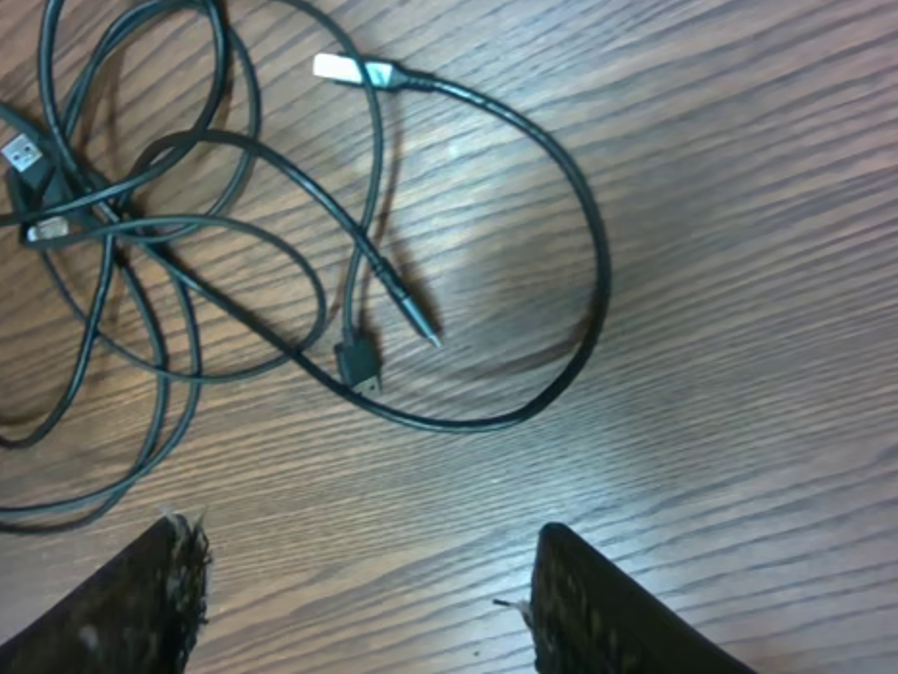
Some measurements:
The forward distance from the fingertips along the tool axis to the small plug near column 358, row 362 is one hundred fifty-five millimetres.
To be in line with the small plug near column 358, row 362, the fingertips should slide nine millimetres to the left.
